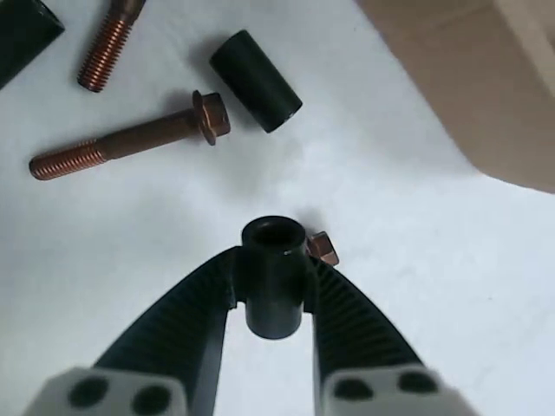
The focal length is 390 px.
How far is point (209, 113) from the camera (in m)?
0.135
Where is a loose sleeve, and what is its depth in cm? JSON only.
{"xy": [255, 81], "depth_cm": 13.4}
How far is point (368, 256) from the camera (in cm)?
17.0
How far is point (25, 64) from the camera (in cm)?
12.9
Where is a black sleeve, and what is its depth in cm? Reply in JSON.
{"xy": [273, 275], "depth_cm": 11.2}
